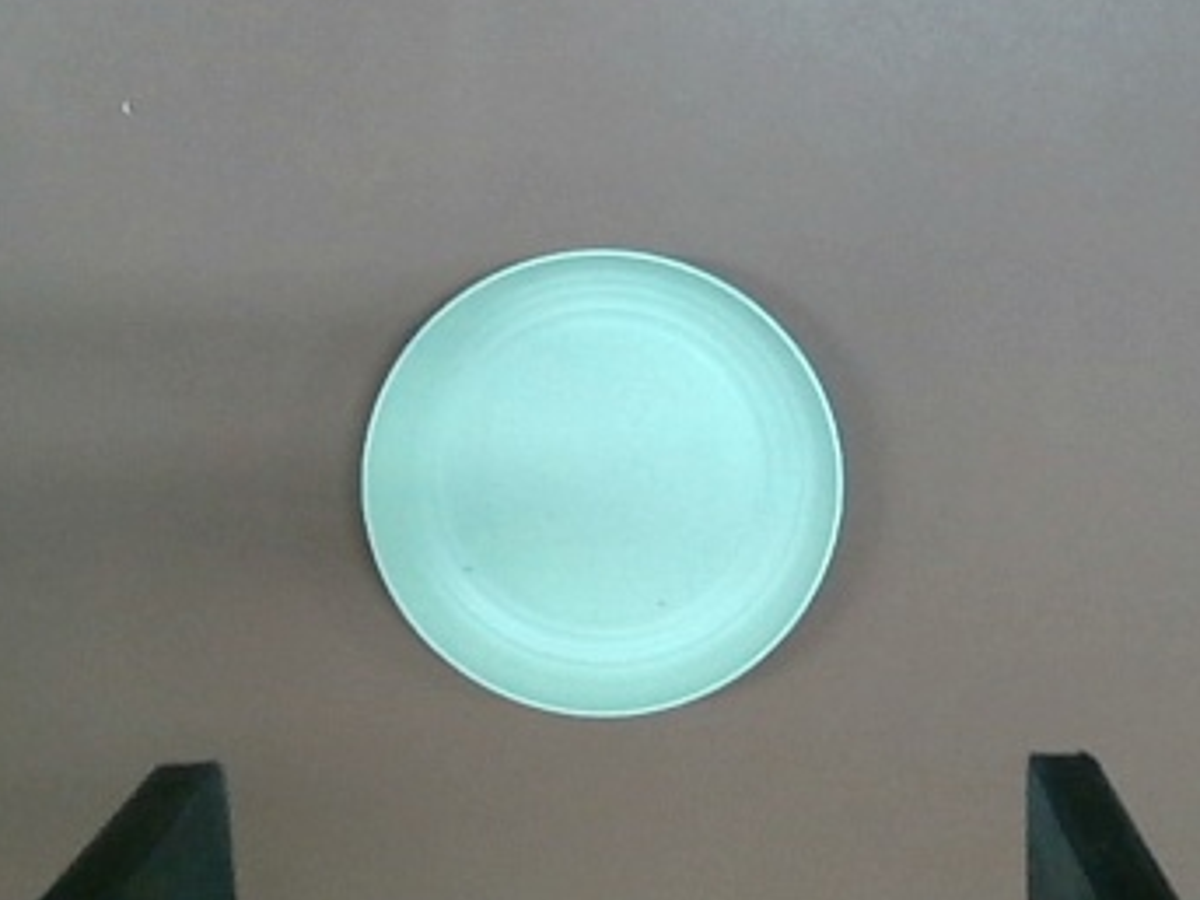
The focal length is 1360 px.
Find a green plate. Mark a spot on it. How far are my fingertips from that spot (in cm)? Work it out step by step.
Where the fingertips would meet: at (629, 786), depth ≈ 16.4 cm
Green plate: at (600, 478), depth ≈ 64.7 cm
Ahead = object depth - fingertip depth = 64.7 - 16.4 = 48.3 cm
Right of the fingertips ≈ -4.6 cm
Down from the fingertips ≈ 2.9 cm
Straight-line distance = √(ahead² + right² + down²) = √(48.3² + (-4.6)² + 2.9²) = 48.6 cm
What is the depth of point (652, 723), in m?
0.672
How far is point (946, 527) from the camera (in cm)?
66.1
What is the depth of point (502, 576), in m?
0.651
